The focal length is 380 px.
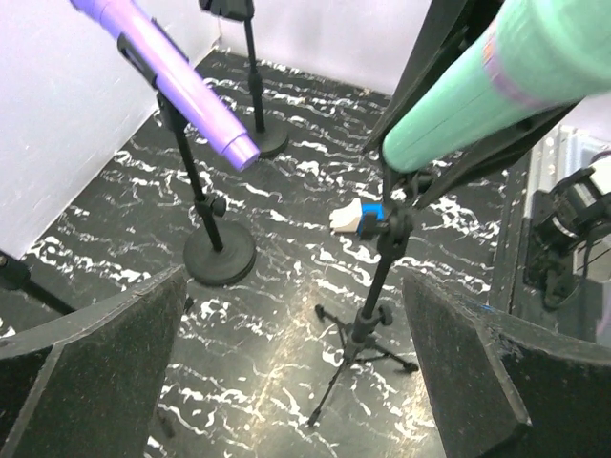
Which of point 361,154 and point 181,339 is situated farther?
point 361,154

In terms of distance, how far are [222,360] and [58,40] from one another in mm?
523

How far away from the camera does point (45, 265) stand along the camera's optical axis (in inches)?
23.15

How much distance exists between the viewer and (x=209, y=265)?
0.573 meters

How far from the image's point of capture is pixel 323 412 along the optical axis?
0.483m

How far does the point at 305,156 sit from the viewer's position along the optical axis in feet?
2.346

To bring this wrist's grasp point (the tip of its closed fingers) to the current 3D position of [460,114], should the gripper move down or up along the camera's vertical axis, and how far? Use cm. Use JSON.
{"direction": "up", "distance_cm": 6.7}

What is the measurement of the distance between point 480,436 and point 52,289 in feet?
2.096

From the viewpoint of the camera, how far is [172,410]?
0.482m

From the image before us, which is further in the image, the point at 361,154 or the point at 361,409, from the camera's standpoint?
the point at 361,154

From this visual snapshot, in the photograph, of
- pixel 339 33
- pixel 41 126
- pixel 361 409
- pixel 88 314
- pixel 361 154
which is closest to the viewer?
pixel 88 314

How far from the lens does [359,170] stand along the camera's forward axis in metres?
0.697

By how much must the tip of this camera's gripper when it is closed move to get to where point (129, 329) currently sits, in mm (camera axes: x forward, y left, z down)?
(-48, 44, 8)

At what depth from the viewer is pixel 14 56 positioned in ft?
1.629

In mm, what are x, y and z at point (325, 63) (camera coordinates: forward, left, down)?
(846, -60, -383)

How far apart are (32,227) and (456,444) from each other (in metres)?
0.696

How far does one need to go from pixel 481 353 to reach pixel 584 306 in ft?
2.040

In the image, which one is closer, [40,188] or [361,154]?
[40,188]

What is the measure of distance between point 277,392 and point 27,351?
1.543 ft

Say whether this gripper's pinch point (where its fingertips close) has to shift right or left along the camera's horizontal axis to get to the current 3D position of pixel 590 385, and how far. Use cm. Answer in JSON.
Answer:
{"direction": "right", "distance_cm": 4.6}

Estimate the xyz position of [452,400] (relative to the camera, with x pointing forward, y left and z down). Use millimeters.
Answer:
(103, -43, 47)

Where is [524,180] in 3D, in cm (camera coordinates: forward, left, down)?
(69.2, -42.2, -9.6)

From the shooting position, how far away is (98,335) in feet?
0.280

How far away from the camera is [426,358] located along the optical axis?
12.3 cm

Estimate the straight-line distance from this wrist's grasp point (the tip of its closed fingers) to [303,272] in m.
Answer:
0.440

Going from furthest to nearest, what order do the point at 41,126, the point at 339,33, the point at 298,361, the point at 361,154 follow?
the point at 339,33 → the point at 361,154 → the point at 41,126 → the point at 298,361

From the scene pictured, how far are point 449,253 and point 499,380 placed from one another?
0.566 meters
